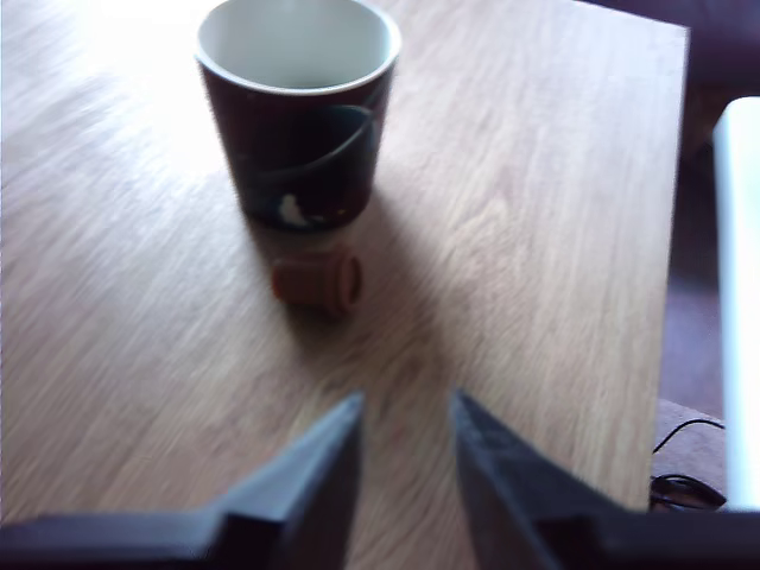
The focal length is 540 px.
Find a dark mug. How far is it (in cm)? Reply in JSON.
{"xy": [297, 70], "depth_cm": 26.6}
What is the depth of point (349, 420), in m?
0.113
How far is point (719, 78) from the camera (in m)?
1.050
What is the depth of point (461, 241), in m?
0.264
